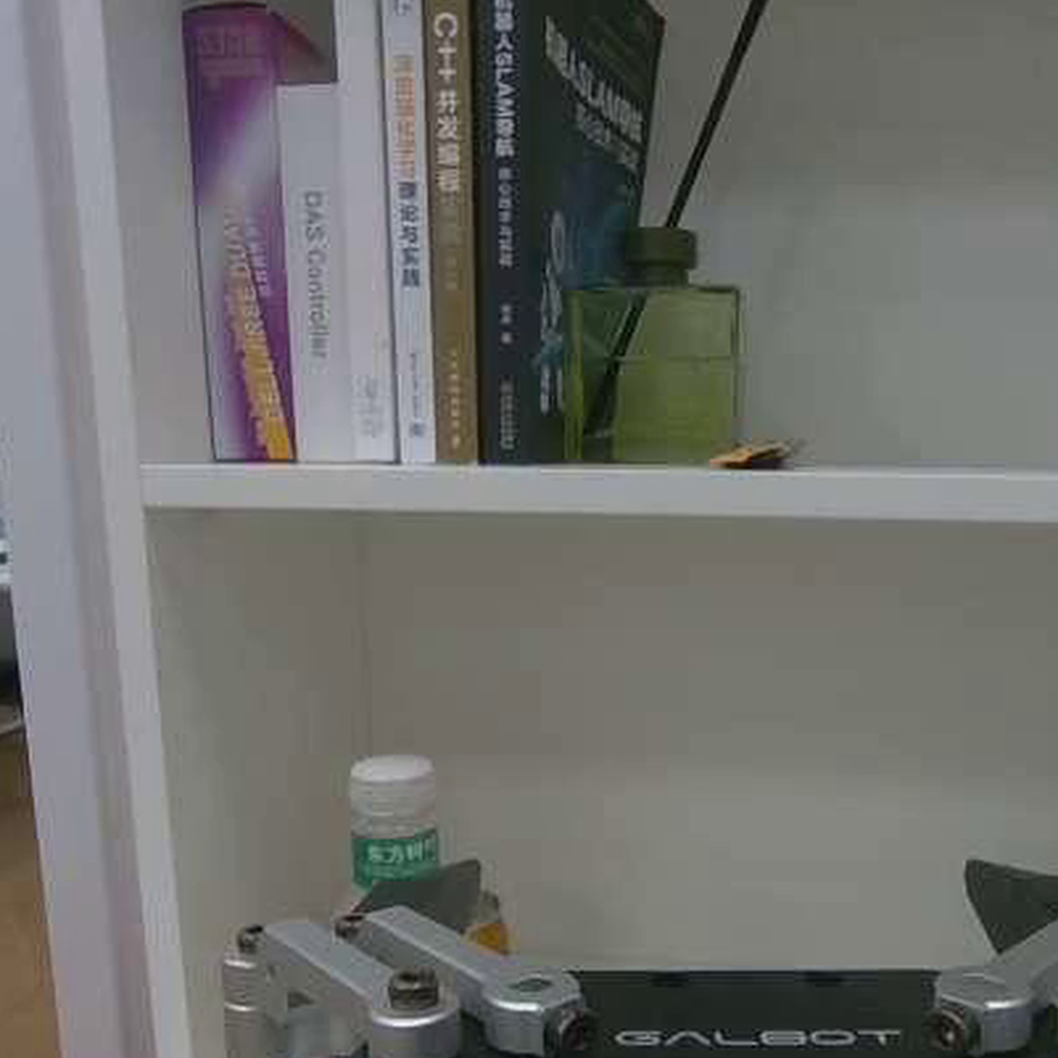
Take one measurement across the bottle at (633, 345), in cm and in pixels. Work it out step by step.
True size ≈ 8.6 cm
Edges: (571, 345), (740, 345)
Size in pixels = 740 − 571 = 169 px
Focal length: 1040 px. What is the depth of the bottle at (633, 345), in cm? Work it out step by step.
Depth = focal length × true size ÷ size in pixels = 1040 × 8.6 ÷ 169 = 52.9 cm
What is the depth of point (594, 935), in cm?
72.4
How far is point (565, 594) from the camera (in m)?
0.683
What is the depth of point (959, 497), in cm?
41.2
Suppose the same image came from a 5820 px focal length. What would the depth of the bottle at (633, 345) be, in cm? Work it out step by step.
Depth = focal length × true size ÷ size in pixels = 5820 × 8.6 ÷ 169 = 296.2 cm
